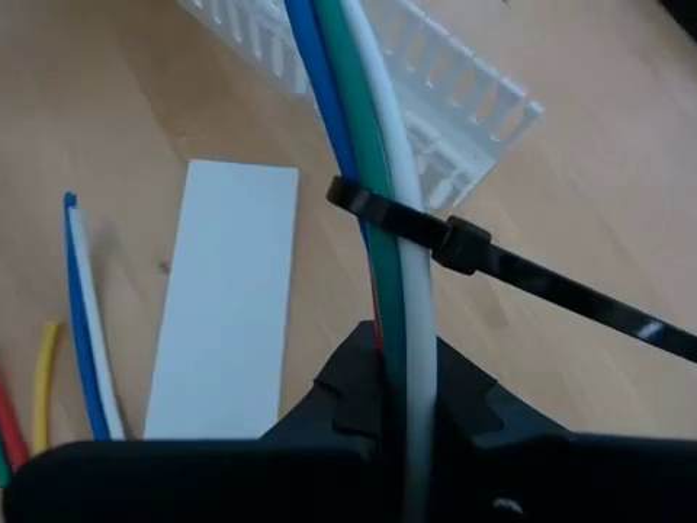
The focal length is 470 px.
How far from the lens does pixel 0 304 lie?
0.672 feet

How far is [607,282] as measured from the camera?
0.247 m

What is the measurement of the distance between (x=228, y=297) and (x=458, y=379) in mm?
160

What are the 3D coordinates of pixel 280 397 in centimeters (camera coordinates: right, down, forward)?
(-3.0, 6.0, 20.8)

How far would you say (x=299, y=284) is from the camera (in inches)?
8.89

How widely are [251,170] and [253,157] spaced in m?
0.010

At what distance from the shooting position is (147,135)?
242 mm

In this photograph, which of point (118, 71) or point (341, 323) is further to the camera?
point (118, 71)

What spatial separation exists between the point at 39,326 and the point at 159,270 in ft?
0.183

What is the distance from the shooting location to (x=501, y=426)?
0.061 m

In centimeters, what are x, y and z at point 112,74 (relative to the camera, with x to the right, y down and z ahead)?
(-12.8, -10.1, 25.1)

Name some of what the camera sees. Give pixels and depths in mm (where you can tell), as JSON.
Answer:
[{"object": "wide white strip", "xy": [225, 297], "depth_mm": 217}, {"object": "ziptie", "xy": [555, 291]}, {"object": "cables", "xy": [379, 173]}]

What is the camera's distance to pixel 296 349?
215 millimetres

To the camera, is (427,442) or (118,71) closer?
(427,442)

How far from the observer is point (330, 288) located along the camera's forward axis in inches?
8.94

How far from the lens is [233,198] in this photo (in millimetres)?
233

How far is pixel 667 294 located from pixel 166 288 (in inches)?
10.00

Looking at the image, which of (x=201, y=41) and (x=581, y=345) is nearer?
(x=581, y=345)
